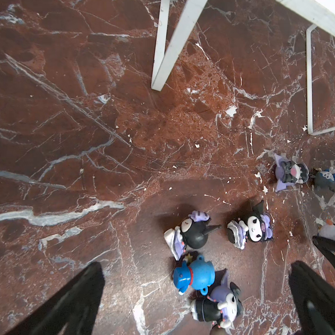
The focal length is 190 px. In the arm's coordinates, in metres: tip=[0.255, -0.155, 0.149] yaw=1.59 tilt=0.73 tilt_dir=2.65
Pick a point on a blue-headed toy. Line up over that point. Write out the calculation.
Blue-headed toy: at (193, 277)
Where the gripper would land: (145, 229)
Offset right in the picture ~ 0.051 m
Offset up in the picture ~ -0.048 m
Picture right, in the arm's axes = (cos(yaw), sin(yaw)) = (cos(1.59), sin(1.59)) = (-0.019, 1.000)
Picture up, in the arm's axes = (-sin(yaw), cos(yaw)) = (-1.000, -0.019)
Move = offset right * picture right + offset up * picture up = 0.051 * (-0.019, 1.000) + (-0.048) * (-1.000, -0.019) = (0.047, 0.052) m
New position = tip + move = (0.255, -0.155) + (0.047, 0.052) = (0.302, -0.103) m
Distance to move = sqrt(0.047**2 + 0.052**2) = 0.070 m
Lined up before moving (within 0.02 m)? 0.070 >= 0.02, so no
